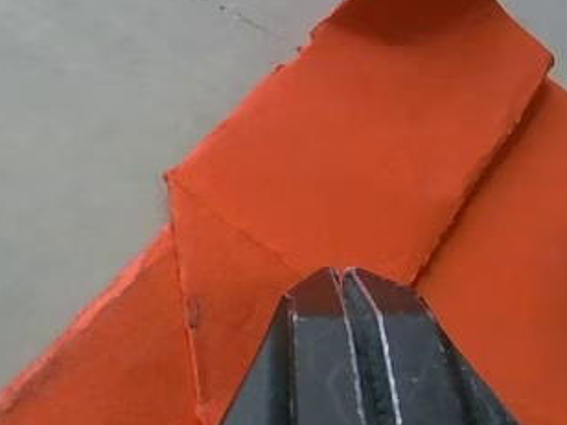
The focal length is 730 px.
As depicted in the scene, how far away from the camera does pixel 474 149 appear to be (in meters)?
0.137

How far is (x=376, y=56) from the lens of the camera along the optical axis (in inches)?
5.57

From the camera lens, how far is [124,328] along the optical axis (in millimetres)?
97

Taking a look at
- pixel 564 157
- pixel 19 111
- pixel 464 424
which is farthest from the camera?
pixel 564 157

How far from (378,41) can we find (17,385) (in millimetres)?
93

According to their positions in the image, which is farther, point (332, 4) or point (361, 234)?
point (332, 4)

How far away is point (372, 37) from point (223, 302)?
0.220 feet

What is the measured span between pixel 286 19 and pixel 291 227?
0.155 feet

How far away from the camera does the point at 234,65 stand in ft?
0.431

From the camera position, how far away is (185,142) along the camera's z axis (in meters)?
0.118

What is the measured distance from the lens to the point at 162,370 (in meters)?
0.096

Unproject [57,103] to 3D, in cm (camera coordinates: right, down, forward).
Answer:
(-3.7, -1.8, 11.9)

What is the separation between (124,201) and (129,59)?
3.2 cm

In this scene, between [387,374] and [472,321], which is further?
[472,321]

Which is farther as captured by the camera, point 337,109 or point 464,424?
point 337,109

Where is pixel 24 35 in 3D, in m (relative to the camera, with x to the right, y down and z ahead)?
(-0.044, -0.030, 0.126)

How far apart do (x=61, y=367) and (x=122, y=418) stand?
10 millimetres

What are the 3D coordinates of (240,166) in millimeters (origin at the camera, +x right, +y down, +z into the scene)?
(-7, -7, 118)

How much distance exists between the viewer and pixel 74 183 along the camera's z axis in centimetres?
11.0

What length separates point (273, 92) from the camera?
0.422 ft

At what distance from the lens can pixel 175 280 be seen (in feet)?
0.337

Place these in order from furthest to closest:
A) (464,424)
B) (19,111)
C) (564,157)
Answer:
(564,157)
(19,111)
(464,424)

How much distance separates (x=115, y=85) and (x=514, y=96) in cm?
7.8
